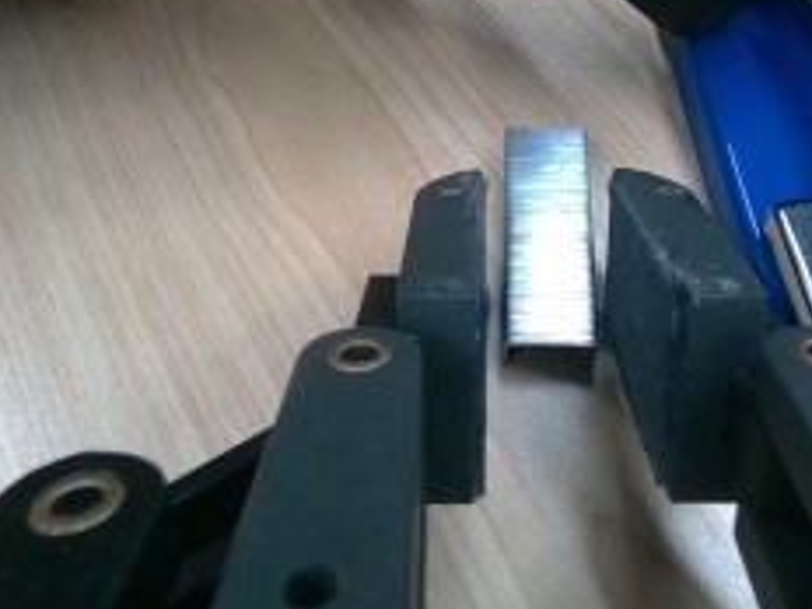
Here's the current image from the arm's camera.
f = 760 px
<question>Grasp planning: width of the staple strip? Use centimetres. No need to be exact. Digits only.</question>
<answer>1</answer>
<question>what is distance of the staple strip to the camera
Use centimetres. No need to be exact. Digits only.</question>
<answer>10</answer>
